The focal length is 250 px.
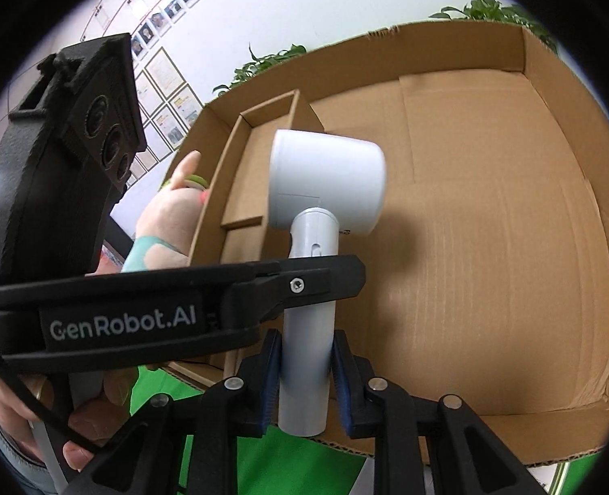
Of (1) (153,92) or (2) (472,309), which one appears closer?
(2) (472,309)

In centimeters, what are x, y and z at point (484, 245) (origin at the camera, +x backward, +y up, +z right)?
(-13.3, 0.4, 11.9)

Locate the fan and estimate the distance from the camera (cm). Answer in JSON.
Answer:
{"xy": [327, 183], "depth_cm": 11.7}

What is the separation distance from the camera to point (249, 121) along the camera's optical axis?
0.814 ft

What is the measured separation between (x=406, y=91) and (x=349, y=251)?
197 millimetres

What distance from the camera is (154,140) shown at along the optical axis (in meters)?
1.558

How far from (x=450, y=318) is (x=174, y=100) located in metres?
1.759

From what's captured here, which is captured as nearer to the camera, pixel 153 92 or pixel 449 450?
pixel 449 450

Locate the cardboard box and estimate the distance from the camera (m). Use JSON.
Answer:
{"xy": [506, 240], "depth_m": 0.126}

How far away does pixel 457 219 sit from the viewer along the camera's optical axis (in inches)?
5.91

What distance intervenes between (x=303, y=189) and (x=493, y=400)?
165 millimetres

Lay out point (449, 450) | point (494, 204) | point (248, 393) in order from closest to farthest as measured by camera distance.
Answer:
point (449, 450), point (248, 393), point (494, 204)

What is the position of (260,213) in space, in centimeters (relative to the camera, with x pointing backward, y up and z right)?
(-19.2, 2.7, -3.4)

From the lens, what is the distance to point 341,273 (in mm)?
101

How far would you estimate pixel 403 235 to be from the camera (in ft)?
0.549

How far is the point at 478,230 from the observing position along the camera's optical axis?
13.9 cm

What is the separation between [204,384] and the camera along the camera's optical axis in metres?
0.129

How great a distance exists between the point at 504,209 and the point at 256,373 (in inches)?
7.20

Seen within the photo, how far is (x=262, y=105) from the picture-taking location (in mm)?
229
